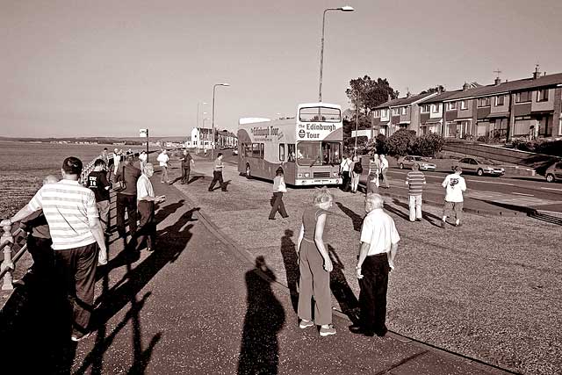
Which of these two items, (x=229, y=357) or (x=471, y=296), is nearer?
(x=229, y=357)

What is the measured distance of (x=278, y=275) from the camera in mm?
7832

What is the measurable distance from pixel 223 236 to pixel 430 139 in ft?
137

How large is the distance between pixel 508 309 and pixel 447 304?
2.66 ft

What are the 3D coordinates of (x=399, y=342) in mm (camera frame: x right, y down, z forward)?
(1338, 1761, 5133)

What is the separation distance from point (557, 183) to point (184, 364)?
30.7 metres

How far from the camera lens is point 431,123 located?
2473 inches

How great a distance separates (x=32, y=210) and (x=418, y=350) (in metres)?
4.49

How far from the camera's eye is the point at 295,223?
12930mm

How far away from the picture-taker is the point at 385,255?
17.2 feet

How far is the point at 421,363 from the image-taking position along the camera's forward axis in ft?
15.2

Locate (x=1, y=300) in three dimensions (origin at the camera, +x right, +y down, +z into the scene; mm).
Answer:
(-3588, 1453, 5812)

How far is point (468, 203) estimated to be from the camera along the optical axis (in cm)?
1714

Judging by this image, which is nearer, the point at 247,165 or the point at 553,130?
the point at 247,165

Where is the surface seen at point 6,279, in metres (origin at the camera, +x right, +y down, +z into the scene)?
(-3.70, 1.24, 6.11)

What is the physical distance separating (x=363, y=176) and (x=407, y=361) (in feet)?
90.0

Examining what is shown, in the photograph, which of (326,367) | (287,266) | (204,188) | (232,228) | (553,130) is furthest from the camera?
(553,130)

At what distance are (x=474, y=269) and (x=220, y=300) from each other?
15.9ft

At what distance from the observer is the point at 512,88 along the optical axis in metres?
50.4

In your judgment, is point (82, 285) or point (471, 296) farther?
point (471, 296)

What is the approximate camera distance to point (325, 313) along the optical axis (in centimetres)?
529

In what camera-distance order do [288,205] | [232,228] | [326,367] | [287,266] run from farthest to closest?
[288,205] > [232,228] > [287,266] > [326,367]

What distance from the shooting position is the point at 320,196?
17.4 feet
